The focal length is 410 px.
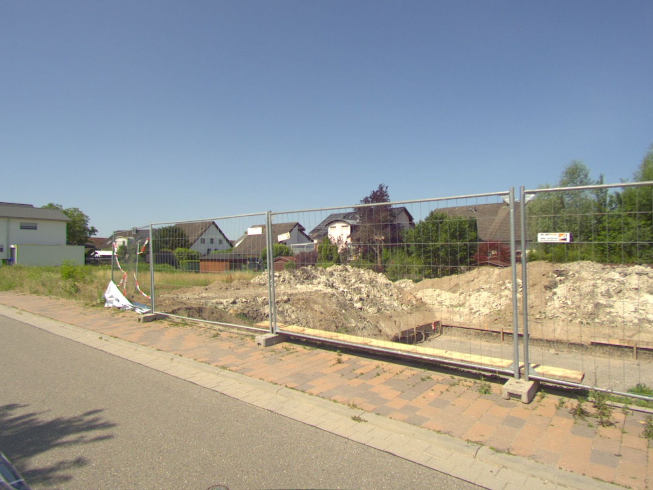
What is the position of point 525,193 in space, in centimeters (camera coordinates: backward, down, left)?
(-405, -49, -192)

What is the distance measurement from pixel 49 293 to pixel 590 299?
23.5 m

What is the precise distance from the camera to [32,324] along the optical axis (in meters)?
8.23

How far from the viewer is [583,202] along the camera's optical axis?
1173 inches

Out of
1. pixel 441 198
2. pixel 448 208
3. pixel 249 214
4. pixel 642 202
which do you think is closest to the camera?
pixel 441 198

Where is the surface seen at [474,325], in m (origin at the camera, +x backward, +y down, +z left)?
(-21.77, 4.07, -7.70)

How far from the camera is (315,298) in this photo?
15744 mm

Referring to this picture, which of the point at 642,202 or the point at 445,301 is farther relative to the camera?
the point at 642,202

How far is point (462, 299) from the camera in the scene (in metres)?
25.0

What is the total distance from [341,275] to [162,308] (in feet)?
46.1

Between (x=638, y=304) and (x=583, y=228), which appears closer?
(x=638, y=304)

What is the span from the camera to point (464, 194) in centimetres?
436

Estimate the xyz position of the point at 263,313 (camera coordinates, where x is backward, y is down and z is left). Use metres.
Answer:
(-13.40, 2.22, 2.11)

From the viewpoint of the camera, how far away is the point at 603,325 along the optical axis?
19108 mm

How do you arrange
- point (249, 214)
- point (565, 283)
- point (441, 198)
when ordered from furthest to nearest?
point (565, 283) → point (249, 214) → point (441, 198)

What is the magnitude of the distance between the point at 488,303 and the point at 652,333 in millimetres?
7444

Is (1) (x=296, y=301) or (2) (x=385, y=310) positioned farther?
(2) (x=385, y=310)

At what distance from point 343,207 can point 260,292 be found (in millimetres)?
12392

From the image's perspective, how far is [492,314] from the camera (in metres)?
22.5

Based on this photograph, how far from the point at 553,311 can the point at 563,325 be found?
3.55ft

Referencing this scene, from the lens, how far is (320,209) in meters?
5.59

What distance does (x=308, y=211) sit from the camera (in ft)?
18.8

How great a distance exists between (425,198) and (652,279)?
22.1 metres
